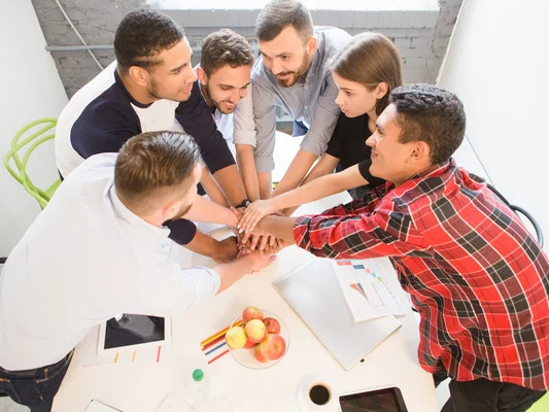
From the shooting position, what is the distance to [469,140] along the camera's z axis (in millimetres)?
2980

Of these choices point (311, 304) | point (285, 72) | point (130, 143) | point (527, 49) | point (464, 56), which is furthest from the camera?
point (464, 56)

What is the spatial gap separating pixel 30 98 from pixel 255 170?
67.5 inches

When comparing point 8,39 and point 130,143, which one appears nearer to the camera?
point 130,143

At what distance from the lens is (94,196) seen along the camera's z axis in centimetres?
117

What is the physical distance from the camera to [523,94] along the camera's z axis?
2.39 metres

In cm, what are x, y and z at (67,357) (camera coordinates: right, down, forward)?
(-64, 47, 130)

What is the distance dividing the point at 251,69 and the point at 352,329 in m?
1.19

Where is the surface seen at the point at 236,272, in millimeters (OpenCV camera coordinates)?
(-135, 234, 1494)

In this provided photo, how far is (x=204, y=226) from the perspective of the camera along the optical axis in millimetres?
1801

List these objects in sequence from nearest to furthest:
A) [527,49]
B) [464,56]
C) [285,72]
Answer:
[285,72], [527,49], [464,56]

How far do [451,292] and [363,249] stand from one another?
29 cm

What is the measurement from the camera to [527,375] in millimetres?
1250

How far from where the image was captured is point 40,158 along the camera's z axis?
2757 millimetres

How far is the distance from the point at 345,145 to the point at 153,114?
2.73 ft

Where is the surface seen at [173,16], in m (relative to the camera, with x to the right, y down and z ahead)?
(-0.66, -1.24, 2.78)

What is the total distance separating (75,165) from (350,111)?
1.09m

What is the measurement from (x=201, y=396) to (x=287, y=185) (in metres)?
1.00

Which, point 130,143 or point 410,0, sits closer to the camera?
point 130,143

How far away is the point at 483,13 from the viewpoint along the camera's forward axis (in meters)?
2.78

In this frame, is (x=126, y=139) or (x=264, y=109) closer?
(x=126, y=139)

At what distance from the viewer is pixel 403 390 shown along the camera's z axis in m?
1.26

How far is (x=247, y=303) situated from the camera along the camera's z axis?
4.84 ft
